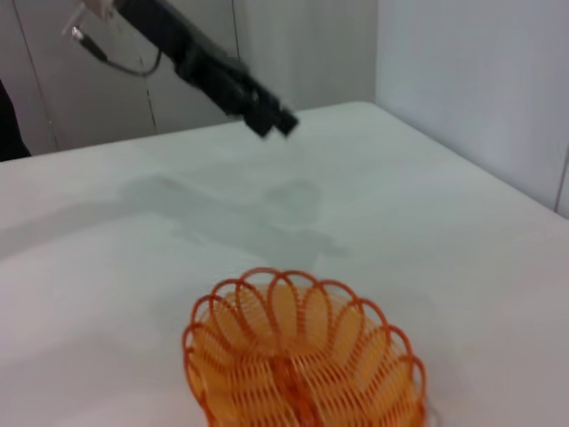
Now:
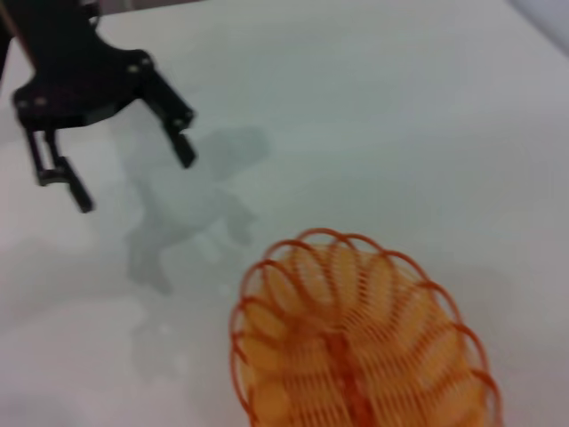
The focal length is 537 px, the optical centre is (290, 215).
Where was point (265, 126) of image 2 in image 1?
[207, 218]
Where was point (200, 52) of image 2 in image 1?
[147, 169]
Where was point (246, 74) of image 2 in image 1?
[189, 183]
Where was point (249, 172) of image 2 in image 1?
[194, 252]
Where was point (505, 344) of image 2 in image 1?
[432, 365]
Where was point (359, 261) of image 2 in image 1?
[297, 295]
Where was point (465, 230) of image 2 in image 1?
[388, 283]
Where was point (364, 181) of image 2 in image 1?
[297, 253]
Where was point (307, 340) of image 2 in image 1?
[253, 365]
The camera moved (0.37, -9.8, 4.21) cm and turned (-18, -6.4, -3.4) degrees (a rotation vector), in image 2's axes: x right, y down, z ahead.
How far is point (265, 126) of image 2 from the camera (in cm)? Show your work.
Same point in image 1: (207, 218)
Lens distortion: small
With the camera's turn undone = (207, 218) rotated by (18, 6.4, 3.4) degrees = (271, 41)
Disparity in y = 41 - 126 = -85 px
Pixels from centre = 41 - 215 = -174 px
Depth = (focal length * move down - pixels from centre * move ahead) / disparity = (537 * (-9.8) - (-174) * 4.21) / (-85) = (-5262.6 - (-732.54)) / (-85) = -4530.06 / (-85) = 53.3 cm
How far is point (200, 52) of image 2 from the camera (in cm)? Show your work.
Same point in image 1: (147, 169)
Lens distortion: small
With the camera's turn undone = (147, 169) rotated by (18, 6.4, 3.4) degrees = (209, -16)
Disparity in y = -16 - 52 = -68 px
Pixels from centre = -16 - 215 = -231 px
Depth = (focal length * move down - pixels from centre * move ahead) / disparity = (537 * (-9.8) - (-231) * 4.21) / (-68) = (-5262.6 - (-972.51)) / (-68) = -4290.09 / (-68) = 63.1 cm
